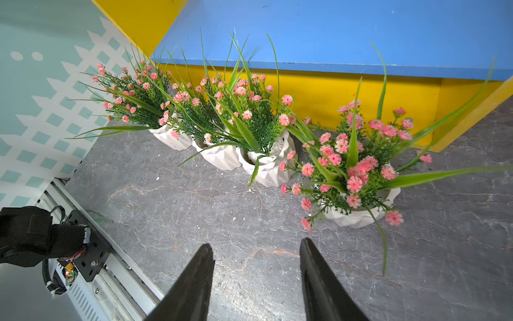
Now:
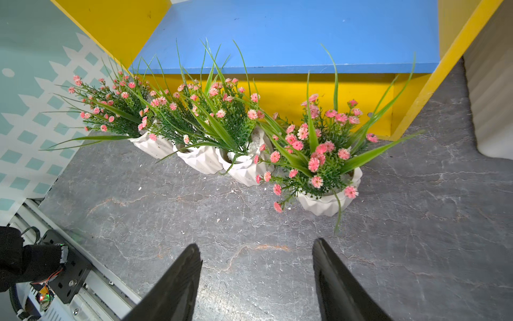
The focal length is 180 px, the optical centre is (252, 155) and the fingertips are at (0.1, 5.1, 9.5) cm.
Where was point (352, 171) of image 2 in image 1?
[390, 188]
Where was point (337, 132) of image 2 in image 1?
[380, 145]
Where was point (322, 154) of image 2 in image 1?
[364, 172]
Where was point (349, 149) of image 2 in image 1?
[391, 165]
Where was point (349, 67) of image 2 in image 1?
[397, 68]
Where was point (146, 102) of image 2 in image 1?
[167, 95]
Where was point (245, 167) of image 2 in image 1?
[266, 169]
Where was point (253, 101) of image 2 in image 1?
[284, 103]
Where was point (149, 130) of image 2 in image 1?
[170, 125]
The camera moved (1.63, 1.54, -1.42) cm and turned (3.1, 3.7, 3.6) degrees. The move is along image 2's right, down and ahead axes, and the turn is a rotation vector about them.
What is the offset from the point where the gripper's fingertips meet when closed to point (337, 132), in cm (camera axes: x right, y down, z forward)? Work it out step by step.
Match in image 1: (380, 145)
Lens distortion: small
With the camera's turn undone = (380, 145) rotated by (-3.1, -3.7, -3.6) degrees = (362, 148)
Shift in x = 362 − 337 = 25 px
Pixels from centre = 362 − 252 = 110 px
Depth = (focal length × move right − pixels from centre × move ahead) ÷ shift = (180 × 1.63 − 110 × (-1.42)) ÷ 25 = (293.4 − (-156.2)) ÷ 25 = 449.6 ÷ 25 = 18.0 cm
Right of the camera = (x − centre x) × depth ÷ focal length = (337 − 252) × 18.0 ÷ 180 = 8.5 cm
Down from the camera = (y − centre y) × depth ÷ focal length = (132 − 155) × 18.0 ÷ 180 = -2.3 cm
Offset = (right, down, depth) − fingertips = (8.5, -2.3, 18.0) − (0.1, 5.1, 9.5) = (8.4, -7.4, 8.5) cm
Between the fingers? no
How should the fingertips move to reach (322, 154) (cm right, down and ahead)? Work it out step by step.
Match in image 1: (364, 172)
Lens distortion: small
With the camera's turn undone = (364, 172) rotated by (-3.1, -3.7, -3.6) degrees = (350, 175)
Shift in x = 350 − 322 = 28 px
Pixels from centre = 350 − 252 = 98 px
Depth = (focal length × move right − pixels from centre × move ahead) ÷ shift = (180 × 1.63 − 98 × (-1.42)) ÷ 28 = (293.4 − (-139.16)) ÷ 28 = 432.56 ÷ 28 = 15.4 cm
Right of the camera = (x − centre x) × depth ÷ focal length = (322 − 252) × 15.4 ÷ 180 = 6.0 cm
Down from the camera = (y − centre y) × depth ÷ focal length = (154 − 155) × 15.4 ÷ 180 = -0.1 cm
Offset = (right, down, depth) − fingertips = (6.0, -0.1, 15.4) − (0.1, 5.1, 9.5) = (5.9, -5.2, 5.9) cm
Between the fingers? no
